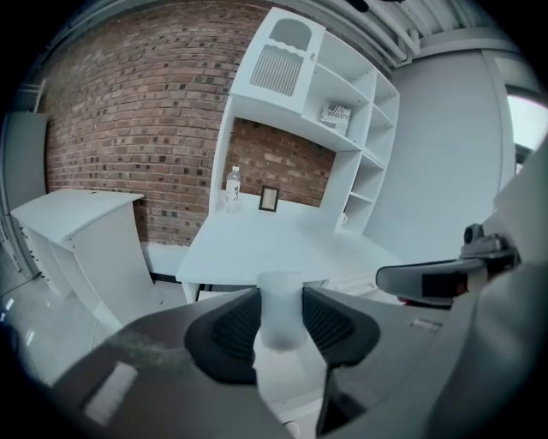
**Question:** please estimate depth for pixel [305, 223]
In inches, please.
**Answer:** 30

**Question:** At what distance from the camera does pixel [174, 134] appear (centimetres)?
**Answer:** 55

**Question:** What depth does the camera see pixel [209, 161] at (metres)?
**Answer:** 0.68

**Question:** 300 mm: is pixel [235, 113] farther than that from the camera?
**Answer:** yes

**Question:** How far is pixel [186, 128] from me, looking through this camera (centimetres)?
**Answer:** 56

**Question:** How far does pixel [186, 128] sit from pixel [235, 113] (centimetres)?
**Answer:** 32

